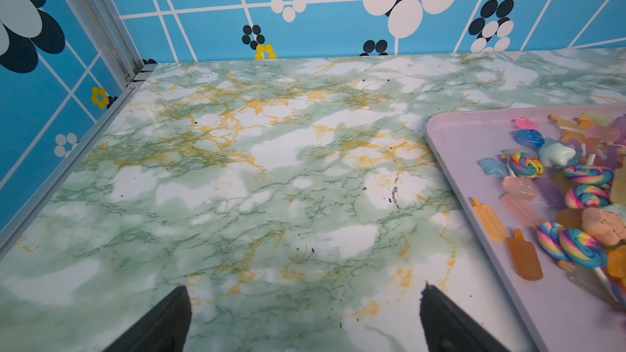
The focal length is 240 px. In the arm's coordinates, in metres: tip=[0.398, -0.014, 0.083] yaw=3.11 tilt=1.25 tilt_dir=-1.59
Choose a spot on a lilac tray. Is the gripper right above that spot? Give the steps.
Lilac tray: at (575, 327)
Where the gripper would land: (303, 339)
Error right in the image ≈ 0.169 m
Error up in the image ≈ 0.004 m
Image right, in the arm's axes = (cos(yaw), sin(yaw)) = (cos(3.11), sin(3.11)) = (-1.000, 0.032)
Image up, in the arm's axes = (-sin(yaw), cos(yaw)) = (-0.032, -1.000)
Move = error right × image right + error up × image up = 0.169 × (-1.000, 0.032) + 0.004 × (-0.032, -1.000) = (-0.169, 0.001) m
New position = tip + move = (0.398, -0.014) + (-0.169, 0.001) = (0.229, -0.013) m
Distance to move = √((-0.169)² + 0.001²) = 0.169 m
Lined up (within 0.02 m)? 0.169 ≥ 0.02, so no
